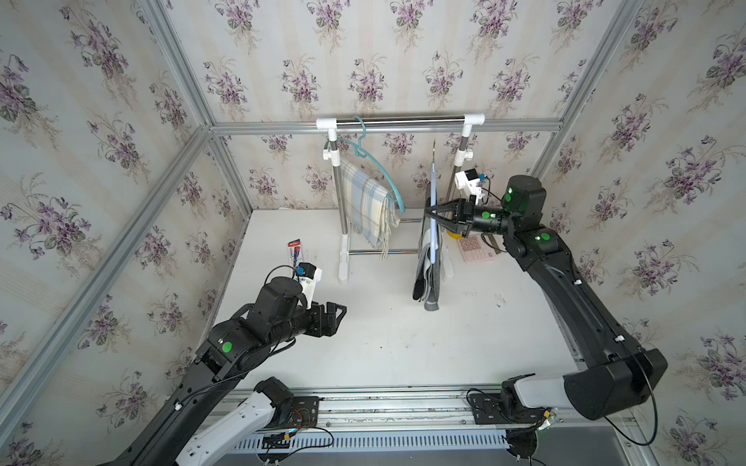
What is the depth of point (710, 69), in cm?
59.1
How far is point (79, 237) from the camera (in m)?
0.554
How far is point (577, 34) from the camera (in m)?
0.792
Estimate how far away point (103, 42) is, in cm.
60.5
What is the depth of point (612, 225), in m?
0.824
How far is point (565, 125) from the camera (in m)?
0.957
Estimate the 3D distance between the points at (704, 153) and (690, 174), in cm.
4.8
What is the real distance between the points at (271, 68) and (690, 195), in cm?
110.9
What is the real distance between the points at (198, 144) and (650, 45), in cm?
124.8
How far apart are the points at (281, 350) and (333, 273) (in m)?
0.461
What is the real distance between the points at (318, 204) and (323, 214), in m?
0.054
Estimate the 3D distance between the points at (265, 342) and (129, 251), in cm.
41.1
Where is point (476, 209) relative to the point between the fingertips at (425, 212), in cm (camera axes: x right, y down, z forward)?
9.8, -0.2, -4.6
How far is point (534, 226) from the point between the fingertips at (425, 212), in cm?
21.8
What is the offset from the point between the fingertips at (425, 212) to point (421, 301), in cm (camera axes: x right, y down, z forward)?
1.6, 23.6, 14.8
